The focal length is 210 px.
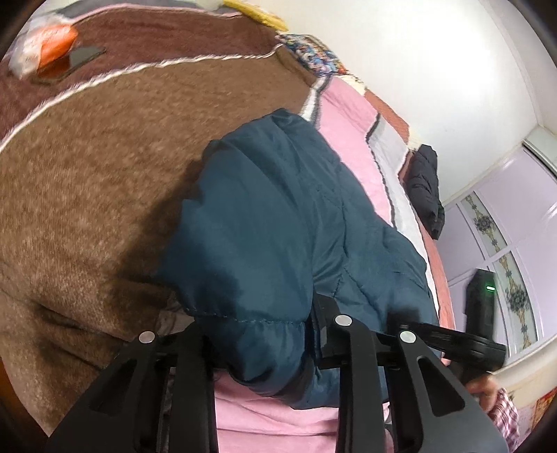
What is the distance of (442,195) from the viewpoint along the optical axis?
5.409 ft

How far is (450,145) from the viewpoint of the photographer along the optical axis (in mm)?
1297

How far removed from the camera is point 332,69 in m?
0.938

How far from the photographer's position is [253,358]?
0.069 m

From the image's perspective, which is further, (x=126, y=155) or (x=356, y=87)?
(x=356, y=87)

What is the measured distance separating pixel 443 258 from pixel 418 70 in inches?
61.78

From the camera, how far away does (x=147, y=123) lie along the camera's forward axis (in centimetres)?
19.4

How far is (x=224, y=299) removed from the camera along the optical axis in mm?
72

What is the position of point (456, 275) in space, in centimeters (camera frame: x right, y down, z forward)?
(148.3, 38.0, 128.3)

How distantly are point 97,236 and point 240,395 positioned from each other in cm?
17.8

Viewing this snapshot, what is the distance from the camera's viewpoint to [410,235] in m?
0.623

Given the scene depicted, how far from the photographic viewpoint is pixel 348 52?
1.058 m

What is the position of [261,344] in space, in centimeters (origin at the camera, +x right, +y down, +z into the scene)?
(-0.5, 4.2, 7.1)

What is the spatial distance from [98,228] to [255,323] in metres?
0.147

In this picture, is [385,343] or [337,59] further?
[337,59]

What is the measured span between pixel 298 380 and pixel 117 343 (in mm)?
123
